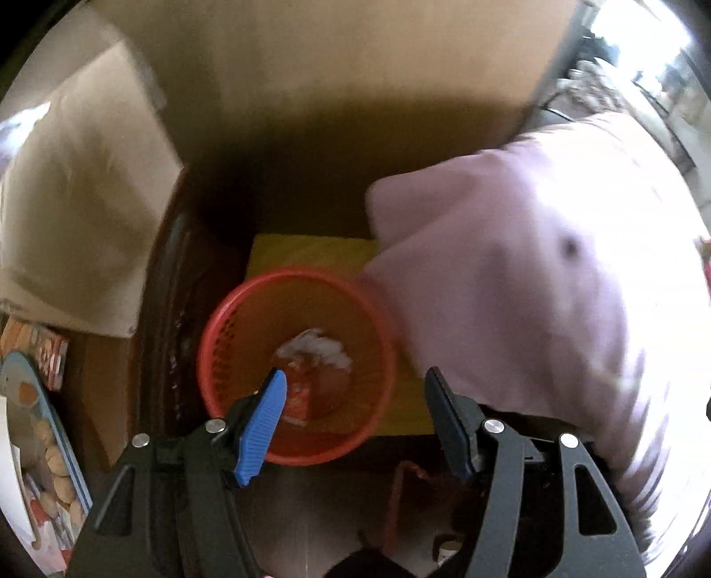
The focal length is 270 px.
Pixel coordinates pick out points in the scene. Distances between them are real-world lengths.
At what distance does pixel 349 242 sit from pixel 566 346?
1.410ft

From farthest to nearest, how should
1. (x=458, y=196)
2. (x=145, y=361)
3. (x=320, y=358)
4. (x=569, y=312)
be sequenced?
(x=320, y=358) → (x=145, y=361) → (x=458, y=196) → (x=569, y=312)

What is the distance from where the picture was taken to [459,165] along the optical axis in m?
0.185

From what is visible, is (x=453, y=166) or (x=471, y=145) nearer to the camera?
(x=453, y=166)

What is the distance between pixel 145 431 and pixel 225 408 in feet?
0.329

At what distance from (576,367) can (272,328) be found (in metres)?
0.382

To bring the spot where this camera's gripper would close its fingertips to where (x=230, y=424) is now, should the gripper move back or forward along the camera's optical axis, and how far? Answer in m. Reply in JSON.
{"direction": "back", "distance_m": 0.056}

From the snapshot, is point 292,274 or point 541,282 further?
point 292,274

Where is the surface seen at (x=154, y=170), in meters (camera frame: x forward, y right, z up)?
(0.179, -0.187, 0.123)

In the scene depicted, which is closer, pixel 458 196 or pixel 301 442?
pixel 458 196

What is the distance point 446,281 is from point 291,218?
0.346 m

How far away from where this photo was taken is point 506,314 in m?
0.159

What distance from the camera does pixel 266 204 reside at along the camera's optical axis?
412 millimetres

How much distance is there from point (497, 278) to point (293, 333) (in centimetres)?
34.4

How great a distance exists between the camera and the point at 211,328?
0.897ft

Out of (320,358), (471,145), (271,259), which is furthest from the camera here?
(271,259)

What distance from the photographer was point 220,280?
0.394 m

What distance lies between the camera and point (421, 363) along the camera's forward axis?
0.862 feet

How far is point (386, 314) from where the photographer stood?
11.68 inches

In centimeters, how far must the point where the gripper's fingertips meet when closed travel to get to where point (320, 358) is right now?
29.7

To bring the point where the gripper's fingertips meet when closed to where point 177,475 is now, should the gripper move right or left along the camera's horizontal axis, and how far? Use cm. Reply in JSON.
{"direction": "left", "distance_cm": 5.3}

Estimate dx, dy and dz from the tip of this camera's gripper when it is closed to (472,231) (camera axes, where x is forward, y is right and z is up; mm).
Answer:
(29, 74, 80)

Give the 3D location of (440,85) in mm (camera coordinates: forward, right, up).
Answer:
(204, 85, 222)

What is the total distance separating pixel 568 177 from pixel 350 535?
70.2 cm

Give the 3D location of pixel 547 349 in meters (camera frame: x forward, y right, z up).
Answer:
(0.141, 0.121, -0.029)

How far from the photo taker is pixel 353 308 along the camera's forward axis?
0.319 metres

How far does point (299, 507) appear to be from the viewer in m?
0.475
